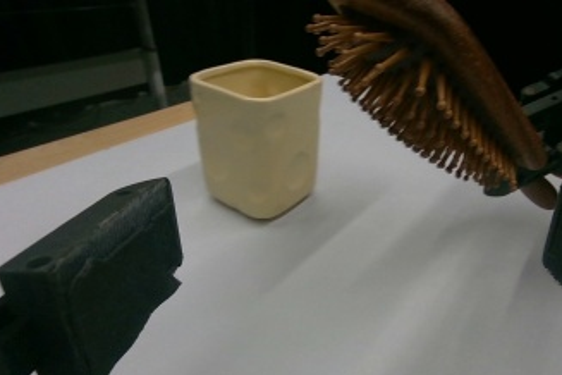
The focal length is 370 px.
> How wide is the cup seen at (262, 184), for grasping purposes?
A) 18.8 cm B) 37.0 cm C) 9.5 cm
C
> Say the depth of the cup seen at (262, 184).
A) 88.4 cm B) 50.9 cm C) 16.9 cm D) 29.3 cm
D
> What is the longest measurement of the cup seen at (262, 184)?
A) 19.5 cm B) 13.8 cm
B
